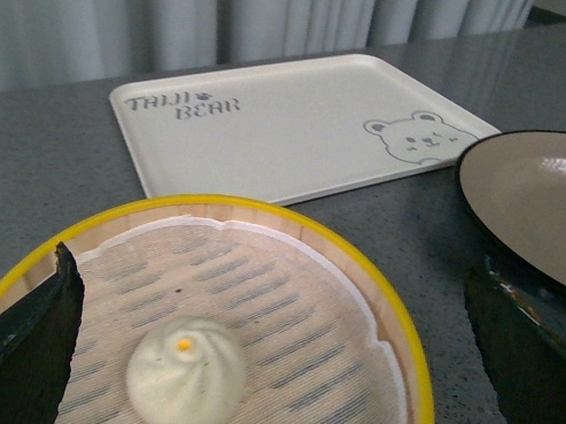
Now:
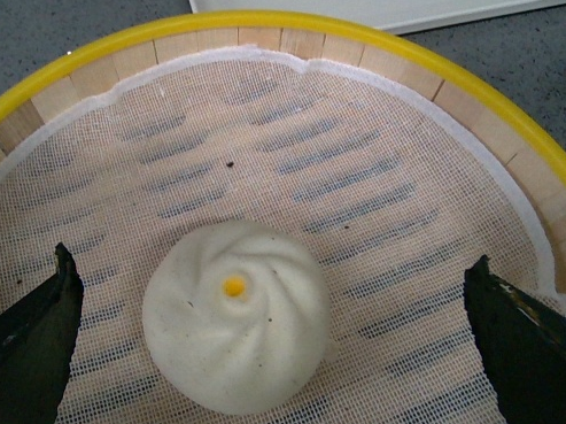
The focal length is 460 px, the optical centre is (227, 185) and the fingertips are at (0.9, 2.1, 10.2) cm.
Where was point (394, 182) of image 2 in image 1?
[285, 292]
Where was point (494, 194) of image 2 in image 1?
[343, 292]
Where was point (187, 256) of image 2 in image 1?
[154, 335]
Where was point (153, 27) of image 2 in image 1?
[126, 208]
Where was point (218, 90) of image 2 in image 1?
[168, 244]
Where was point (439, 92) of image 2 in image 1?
[301, 234]
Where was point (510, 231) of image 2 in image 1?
[354, 312]
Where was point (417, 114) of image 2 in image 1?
[293, 249]
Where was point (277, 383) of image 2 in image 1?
[214, 403]
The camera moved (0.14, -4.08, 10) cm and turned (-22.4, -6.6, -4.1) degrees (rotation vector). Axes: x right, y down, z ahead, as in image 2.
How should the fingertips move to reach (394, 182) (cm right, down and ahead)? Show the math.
Same point in image 1: (285, 292)
Lens distortion: small
Without the rotation = (285, 292) rotated by (22.4, 6.6, 4.1) degrees = (338, 116)
Shift in y = 116 - 182 = -66 px
Pixels from centre = 116 - 185 = -69 px
Depth = (focal length * move down - pixels from centre * move ahead) / shift = (460 * (-4.08) - (-69) * 10) / (-66) = (-1876.8 - (-690)) / (-66) = -1186.8 / (-66) = 18.0 cm
Right of the camera = (x - centre x) * depth / focal length = (394 - 227) * 18.0 / 460 = 6.5 cm
Down from the camera = (y - centre y) * depth / focal length = (182 - 185) * 18.0 / 460 = -0.1 cm
Offset = (right, down, depth) - fingertips = (6.5, -0.1, 18.0) - (0.9, 2.1, 10.2) = (5.6, -2.2, 7.8) cm
If I closed now, would that point be between the fingertips? no
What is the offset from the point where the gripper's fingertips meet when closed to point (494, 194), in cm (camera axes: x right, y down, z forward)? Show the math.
Same point in image 1: (343, 292)
Lens distortion: small
Without the rotation = (343, 292) rotated by (22.4, 6.6, 4.1) degrees = (398, 120)
Shift in x = 398 - 494 = -96 px
Pixels from centre = 398 - 227 = 171 px
Depth = (focal length * move right - pixels from centre * move ahead) / shift = (460 * 0.14 - 171 * 10) / (-96) = (64.4 - 1710) / (-96) = -1645.6 / (-96) = 17.1 cm
Right of the camera = (x - centre x) * depth / focal length = (494 - 227) * 17.1 / 460 = 9.9 cm
Down from the camera = (y - centre y) * depth / focal length = (194 - 185) * 17.1 / 460 = 0.3 cm
Offset = (right, down, depth) - fingertips = (9.9, 0.3, 17.1) - (0.9, 2.1, 10.2) = (9.0, -1.8, 6.9) cm
If I closed now, would that point be between the fingertips? no
